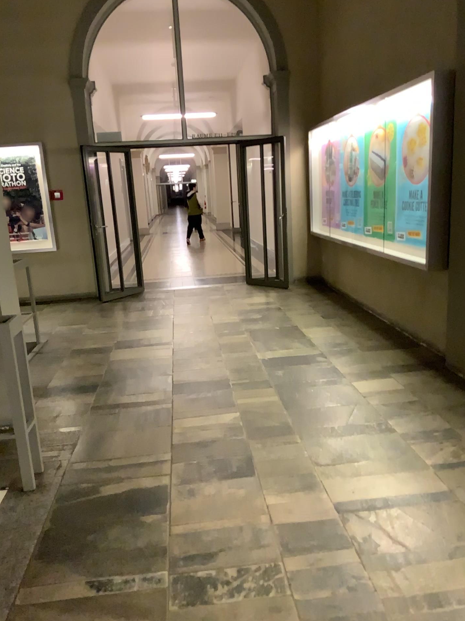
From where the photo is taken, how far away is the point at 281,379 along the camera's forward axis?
3.99 meters

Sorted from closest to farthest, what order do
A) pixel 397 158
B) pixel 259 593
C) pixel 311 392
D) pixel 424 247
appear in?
pixel 259 593 < pixel 311 392 < pixel 424 247 < pixel 397 158

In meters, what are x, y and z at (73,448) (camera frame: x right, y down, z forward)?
(-0.94, 0.82, 3.07)

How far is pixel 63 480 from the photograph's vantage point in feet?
8.98

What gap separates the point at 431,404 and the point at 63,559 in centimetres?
239

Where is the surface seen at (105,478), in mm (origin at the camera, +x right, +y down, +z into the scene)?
(-672, 884, 2748)

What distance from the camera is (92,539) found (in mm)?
2273

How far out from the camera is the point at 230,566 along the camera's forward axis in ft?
6.75

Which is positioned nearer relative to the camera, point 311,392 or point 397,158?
point 311,392

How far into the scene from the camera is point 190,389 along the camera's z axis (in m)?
3.89

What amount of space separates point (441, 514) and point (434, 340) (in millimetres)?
2160

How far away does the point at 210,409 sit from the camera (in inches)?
139

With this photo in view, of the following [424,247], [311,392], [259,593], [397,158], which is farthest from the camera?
[397,158]

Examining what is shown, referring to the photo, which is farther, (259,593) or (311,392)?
(311,392)

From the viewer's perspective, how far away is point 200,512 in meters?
2.42

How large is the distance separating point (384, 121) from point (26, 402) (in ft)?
13.2

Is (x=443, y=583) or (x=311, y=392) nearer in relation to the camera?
(x=443, y=583)

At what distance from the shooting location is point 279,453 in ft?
9.52

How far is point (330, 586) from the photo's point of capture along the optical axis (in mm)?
1929

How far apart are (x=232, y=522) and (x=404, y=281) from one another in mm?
3071

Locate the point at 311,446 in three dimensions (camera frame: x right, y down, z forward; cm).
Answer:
(45, 77, 296)

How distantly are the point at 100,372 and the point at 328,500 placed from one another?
8.16ft

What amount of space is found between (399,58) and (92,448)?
13.4 feet
